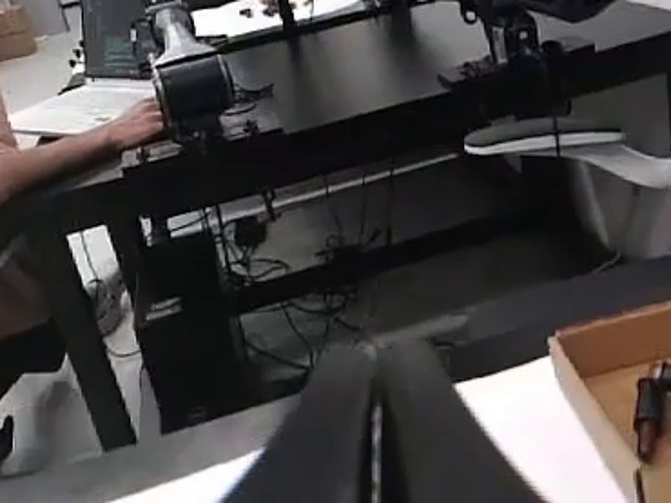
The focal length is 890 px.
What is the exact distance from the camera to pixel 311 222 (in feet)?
9.31

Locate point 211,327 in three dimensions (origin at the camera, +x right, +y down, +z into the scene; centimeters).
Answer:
(-23.9, 14.5, 176.0)

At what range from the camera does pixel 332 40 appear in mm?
1970

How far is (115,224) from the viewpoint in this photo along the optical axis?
1.43 metres

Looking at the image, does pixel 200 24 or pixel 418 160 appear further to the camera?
pixel 418 160

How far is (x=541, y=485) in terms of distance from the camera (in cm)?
57.0

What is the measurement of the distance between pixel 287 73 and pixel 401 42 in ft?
0.81

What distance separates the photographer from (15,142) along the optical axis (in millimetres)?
1439

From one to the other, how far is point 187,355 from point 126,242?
1.518 ft

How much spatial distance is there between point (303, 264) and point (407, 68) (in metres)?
1.02

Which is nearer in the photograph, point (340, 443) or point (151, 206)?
point (340, 443)

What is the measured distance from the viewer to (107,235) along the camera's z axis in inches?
86.50

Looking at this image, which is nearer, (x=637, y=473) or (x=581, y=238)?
(x=637, y=473)

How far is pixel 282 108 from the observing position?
154.8 cm

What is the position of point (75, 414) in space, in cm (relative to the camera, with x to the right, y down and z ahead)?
(-60.2, 37.4, 215.6)

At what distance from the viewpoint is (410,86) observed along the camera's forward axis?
4.934ft

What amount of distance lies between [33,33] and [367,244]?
4293mm
